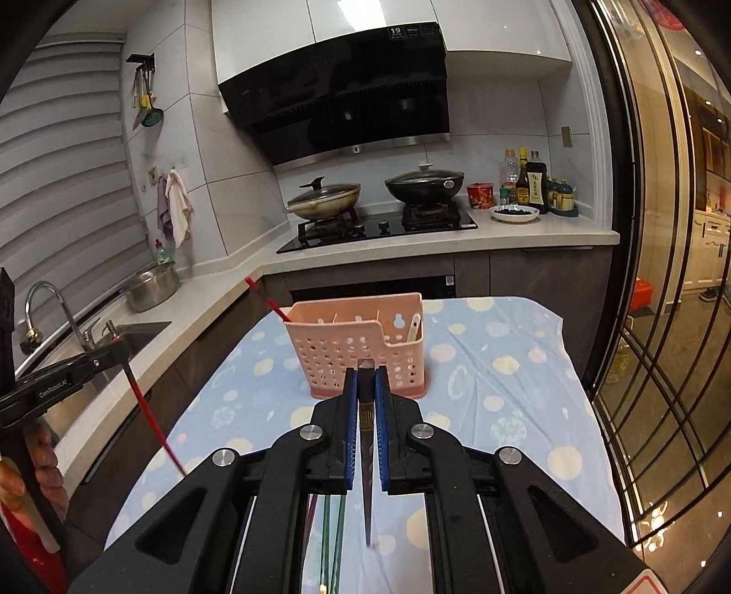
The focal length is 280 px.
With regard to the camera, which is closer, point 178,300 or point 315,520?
point 315,520

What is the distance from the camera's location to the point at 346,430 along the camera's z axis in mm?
82

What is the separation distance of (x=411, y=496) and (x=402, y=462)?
265mm

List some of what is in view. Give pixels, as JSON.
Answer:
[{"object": "dark chopstick", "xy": [367, 457]}]

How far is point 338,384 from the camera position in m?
0.414

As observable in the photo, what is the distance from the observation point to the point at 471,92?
1003mm

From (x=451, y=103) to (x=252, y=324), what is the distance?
51.63 inches

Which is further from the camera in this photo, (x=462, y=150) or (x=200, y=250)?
(x=462, y=150)

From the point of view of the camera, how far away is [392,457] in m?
0.071

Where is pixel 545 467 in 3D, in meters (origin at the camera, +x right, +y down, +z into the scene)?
(0.214, 0.193, 0.249)

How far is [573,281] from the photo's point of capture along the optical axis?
808mm

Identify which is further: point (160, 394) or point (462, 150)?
point (462, 150)

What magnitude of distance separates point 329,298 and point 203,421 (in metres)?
0.666

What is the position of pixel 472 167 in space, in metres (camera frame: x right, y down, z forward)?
(0.511, -0.677, 1.193)

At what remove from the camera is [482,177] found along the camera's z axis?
3.957 ft

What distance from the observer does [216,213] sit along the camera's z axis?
0.924 m

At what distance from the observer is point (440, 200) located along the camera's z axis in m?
1.005

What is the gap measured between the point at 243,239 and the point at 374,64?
0.881 metres
